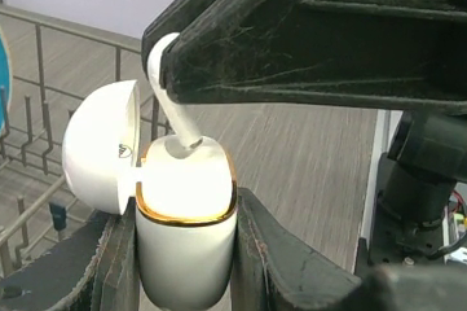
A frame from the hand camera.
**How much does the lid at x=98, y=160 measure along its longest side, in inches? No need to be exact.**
1 inch.

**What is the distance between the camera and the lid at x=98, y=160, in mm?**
102 millimetres.

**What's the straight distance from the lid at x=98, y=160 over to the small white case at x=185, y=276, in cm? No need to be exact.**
3 centimetres.

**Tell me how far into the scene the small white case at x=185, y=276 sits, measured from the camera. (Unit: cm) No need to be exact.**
11 centimetres.

